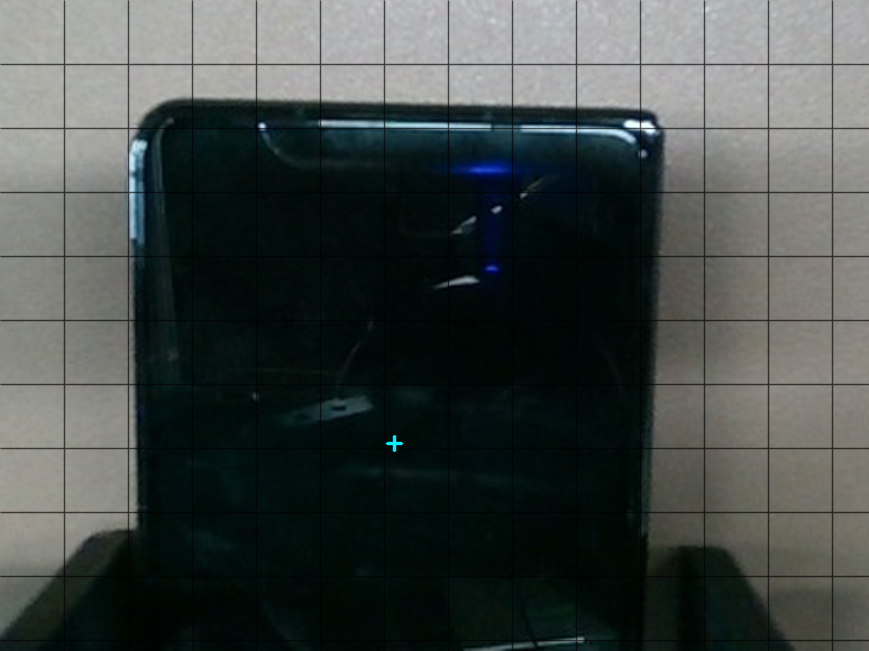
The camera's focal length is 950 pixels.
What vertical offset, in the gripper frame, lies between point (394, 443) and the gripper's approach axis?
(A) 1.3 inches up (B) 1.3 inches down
(A) 1.3 inches up
